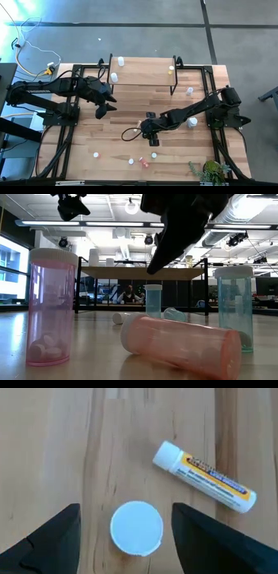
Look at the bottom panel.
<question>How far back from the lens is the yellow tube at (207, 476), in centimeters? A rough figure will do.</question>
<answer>18 cm.</answer>
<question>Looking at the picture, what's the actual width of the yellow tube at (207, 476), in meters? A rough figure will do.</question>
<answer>0.02 m.</answer>
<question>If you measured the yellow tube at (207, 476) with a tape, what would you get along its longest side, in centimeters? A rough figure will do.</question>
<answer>7 cm.</answer>
